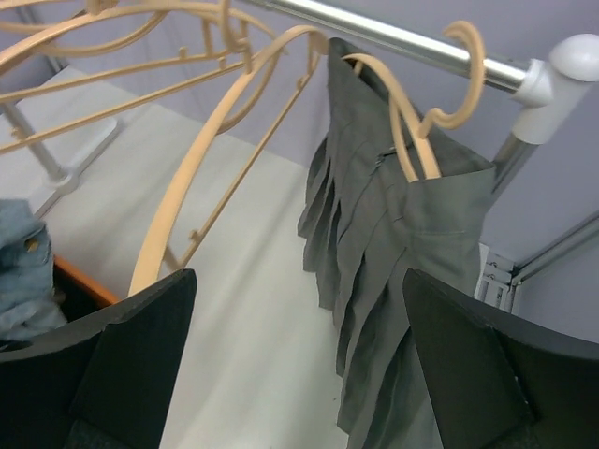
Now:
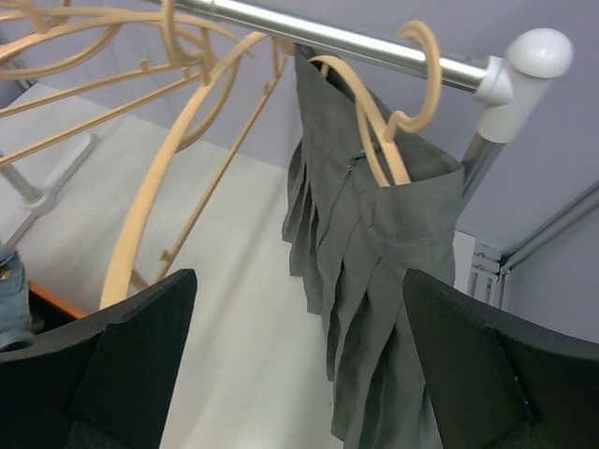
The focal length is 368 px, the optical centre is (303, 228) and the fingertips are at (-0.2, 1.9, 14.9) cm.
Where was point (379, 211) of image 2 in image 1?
[409, 204]
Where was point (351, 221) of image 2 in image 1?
[376, 215]
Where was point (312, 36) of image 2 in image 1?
[359, 29]
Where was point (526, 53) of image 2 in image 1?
[570, 57]
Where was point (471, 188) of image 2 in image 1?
[500, 187]
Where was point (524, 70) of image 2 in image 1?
[567, 73]
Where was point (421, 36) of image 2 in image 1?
[467, 36]
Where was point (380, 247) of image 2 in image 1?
[407, 239]
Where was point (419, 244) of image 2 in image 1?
[448, 237]
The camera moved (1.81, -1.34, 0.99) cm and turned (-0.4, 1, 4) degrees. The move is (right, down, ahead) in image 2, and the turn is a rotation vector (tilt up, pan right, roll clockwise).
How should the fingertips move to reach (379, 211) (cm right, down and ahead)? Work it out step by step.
Match in image 1: (409, 204)
Lens distortion: small
Corrected for the turn = (409, 204) rotated by (0.4, -1, -4) degrees = (400, 194)
Parallax in x = 400 − 379 = 21 px
Pixels from centre = 400 − 303 = 97 px
Depth = (focal length × move right − pixels from centre × move ahead) ÷ parallax = (368 × 1.81 − 97 × 0.99) ÷ 21 = (666.08 − 96.03) ÷ 21 = 570.05 ÷ 21 = 27.1 cm
Right of the camera = (x − centre x) × depth ÷ focal length = (379 − 303) × 27.1 ÷ 368 = 5.6 cm
Down from the camera = (y − centre y) × depth ÷ focal length = (211 − 228) × 27.1 ÷ 368 = -1.3 cm
Offset = (right, down, depth) − fingertips = (5.6, -1.3, 27.1) − (-0.2, 1.9, 14.9) = (5.8, -3.2, 12.2) cm
If I closed now, would that point be between the fingertips? no
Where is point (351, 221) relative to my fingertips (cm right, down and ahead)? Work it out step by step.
Match in image 1: (376, 215)
Lens distortion: small
Corrected for the turn = (376, 215) rotated by (0.4, -1, -4) degrees = (368, 208)
Parallax in x = 368 − 351 = 17 px
Pixels from centre = 368 − 303 = 65 px
Depth = (focal length × move right − pixels from centre × move ahead) ÷ parallax = (368 × 1.81 − 65 × 0.99) ÷ 17 = (666.08 − 64.35) ÷ 17 = 601.73 ÷ 17 = 35.4 cm
Right of the camera = (x − centre x) × depth ÷ focal length = (351 − 303) × 35.4 ÷ 368 = 4.6 cm
Down from the camera = (y − centre y) × depth ÷ focal length = (221 − 228) × 35.4 ÷ 368 = -0.7 cm
Offset = (right, down, depth) − fingertips = (4.6, -0.7, 35.4) − (-0.2, 1.9, 14.9) = (4.8, -2.6, 20.5) cm
If I closed now, would that point be between the fingertips? no
